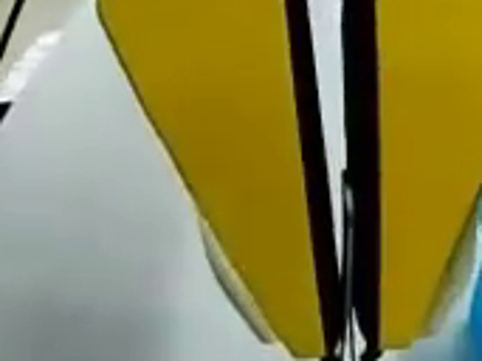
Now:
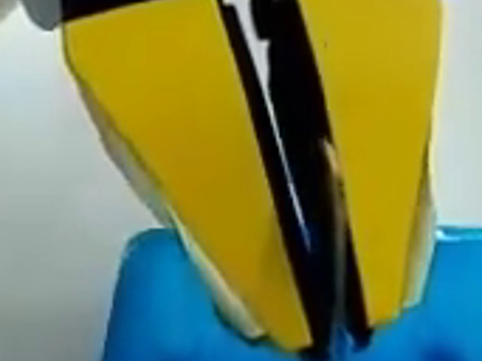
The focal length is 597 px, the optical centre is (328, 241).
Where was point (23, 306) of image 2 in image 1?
hidden
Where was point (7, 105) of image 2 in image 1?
hidden
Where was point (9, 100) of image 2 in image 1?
hidden
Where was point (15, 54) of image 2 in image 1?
hidden
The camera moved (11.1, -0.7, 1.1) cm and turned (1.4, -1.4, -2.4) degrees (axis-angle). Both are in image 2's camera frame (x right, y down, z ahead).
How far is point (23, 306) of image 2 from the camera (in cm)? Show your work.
Same point in image 1: hidden, so can't triangulate
Depth: about 21.5 cm
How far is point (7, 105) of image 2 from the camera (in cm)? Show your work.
Same point in image 1: hidden, so can't triangulate
Depth: about 34.4 cm
